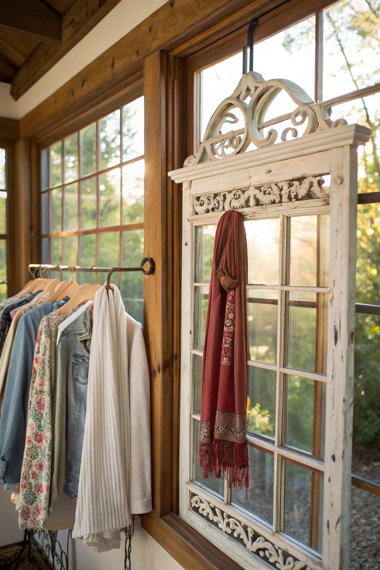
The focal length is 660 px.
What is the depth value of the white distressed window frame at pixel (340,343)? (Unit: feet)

5.8 feet

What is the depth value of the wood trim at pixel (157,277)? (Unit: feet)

7.7 feet

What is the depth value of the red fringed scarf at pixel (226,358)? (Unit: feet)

6.5 feet

